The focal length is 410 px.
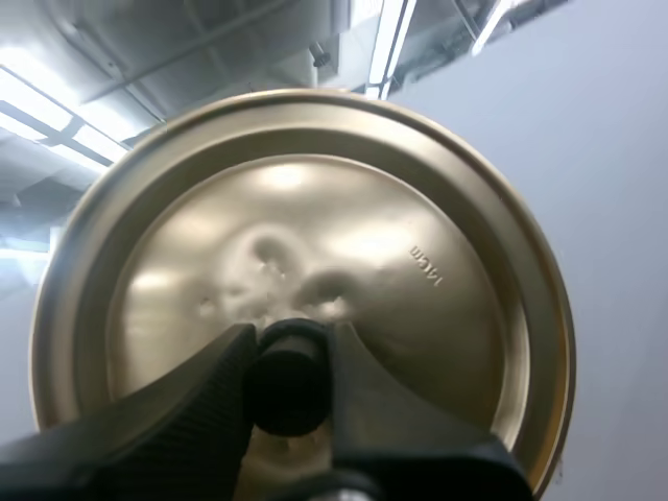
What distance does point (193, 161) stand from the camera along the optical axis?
5.64 inches

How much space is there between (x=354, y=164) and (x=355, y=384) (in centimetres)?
8.9

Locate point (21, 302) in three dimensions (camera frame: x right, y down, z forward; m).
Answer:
(-0.387, 0.064, 0.485)

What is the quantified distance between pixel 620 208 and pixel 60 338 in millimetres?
586

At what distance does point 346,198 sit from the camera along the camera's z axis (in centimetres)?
14.7

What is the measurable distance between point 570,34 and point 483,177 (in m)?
0.508

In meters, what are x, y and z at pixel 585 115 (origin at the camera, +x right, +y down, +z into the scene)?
(0.308, -0.170, 0.509)

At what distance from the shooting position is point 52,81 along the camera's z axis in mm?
1951

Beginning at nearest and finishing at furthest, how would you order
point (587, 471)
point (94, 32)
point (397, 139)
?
point (397, 139), point (587, 471), point (94, 32)

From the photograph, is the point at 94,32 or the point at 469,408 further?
the point at 94,32

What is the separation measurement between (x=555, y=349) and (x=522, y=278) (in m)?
0.027

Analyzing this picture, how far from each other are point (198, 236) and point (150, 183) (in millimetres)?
24

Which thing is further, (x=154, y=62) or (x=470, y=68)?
(x=154, y=62)

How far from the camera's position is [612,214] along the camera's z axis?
505 mm

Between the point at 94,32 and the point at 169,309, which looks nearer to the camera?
the point at 169,309

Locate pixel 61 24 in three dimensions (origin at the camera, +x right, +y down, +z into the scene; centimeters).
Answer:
(-120.1, -96.5, 172.3)

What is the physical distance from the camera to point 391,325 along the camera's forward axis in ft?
0.474

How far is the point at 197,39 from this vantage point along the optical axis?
214.8 cm

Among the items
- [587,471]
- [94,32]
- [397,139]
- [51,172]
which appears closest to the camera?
[397,139]

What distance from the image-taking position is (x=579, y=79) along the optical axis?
20.09 inches

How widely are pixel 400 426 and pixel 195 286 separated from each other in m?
0.105

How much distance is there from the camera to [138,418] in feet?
0.227

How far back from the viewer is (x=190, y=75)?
7.800 ft
